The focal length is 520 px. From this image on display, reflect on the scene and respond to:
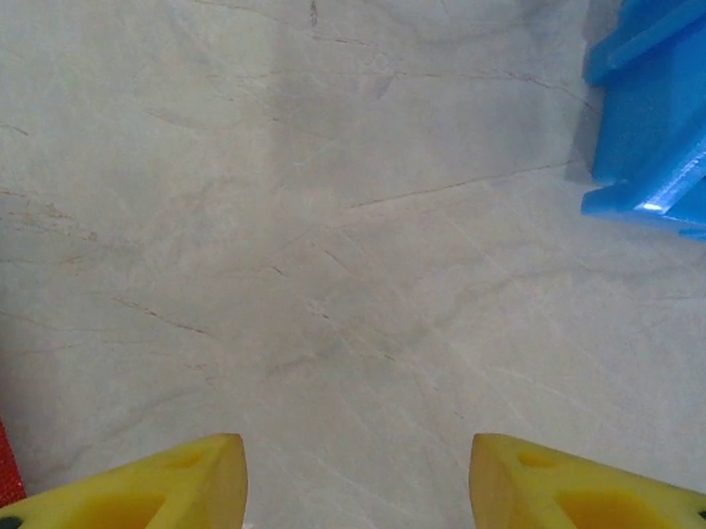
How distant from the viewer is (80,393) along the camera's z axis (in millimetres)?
213

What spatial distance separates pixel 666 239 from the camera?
22.7 centimetres

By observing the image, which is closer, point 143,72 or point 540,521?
point 540,521

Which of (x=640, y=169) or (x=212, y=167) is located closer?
(x=640, y=169)

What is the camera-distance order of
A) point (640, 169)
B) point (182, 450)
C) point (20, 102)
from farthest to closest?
point (20, 102) > point (640, 169) > point (182, 450)

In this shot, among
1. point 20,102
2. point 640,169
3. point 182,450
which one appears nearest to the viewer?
point 182,450

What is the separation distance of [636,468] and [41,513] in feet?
0.79

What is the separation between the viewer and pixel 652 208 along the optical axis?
0.17 m

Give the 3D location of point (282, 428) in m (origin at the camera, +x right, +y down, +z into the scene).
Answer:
(-0.030, 0.069, 0.218)

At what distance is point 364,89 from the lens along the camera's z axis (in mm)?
218

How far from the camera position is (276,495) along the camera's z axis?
21.9 centimetres

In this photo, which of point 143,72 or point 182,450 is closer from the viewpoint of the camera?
point 182,450

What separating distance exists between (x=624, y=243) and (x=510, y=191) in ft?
0.18

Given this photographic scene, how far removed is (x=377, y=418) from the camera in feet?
0.72

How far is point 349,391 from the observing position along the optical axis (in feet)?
0.72

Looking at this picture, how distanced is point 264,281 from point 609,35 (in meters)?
0.18

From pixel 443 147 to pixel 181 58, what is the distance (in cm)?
11.5

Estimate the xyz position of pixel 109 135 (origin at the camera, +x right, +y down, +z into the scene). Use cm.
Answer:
(-9.9, -5.3, 21.2)

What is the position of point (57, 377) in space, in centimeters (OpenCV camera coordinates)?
(-12.1, 4.6, 21.2)

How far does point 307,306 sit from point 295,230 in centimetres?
3.2

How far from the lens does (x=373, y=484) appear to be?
0.22 metres

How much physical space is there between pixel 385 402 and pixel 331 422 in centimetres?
2.4

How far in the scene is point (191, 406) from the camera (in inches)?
8.50
